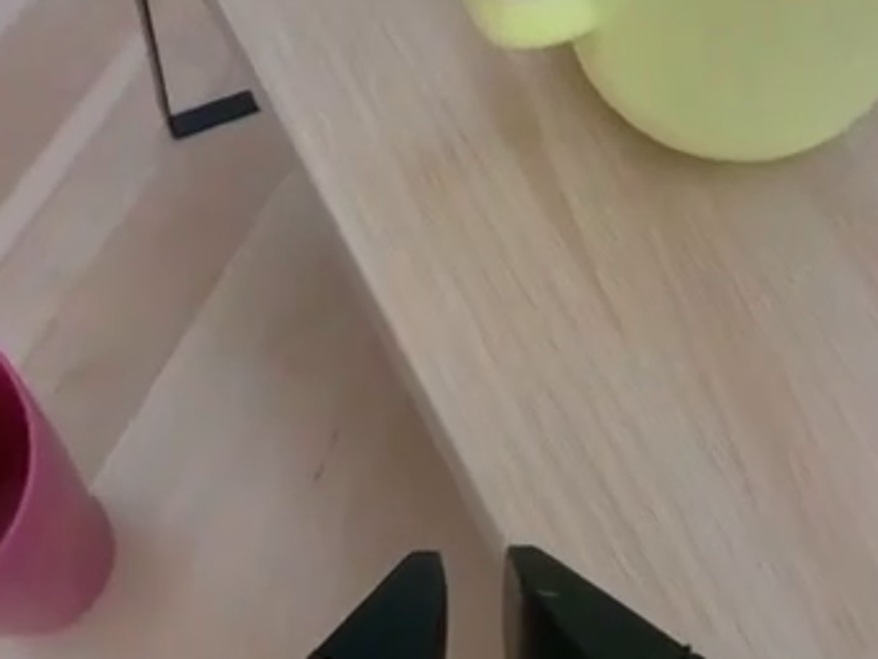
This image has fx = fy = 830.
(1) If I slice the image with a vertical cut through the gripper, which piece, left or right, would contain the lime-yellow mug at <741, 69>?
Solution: right
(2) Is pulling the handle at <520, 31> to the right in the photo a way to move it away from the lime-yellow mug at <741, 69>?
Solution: no
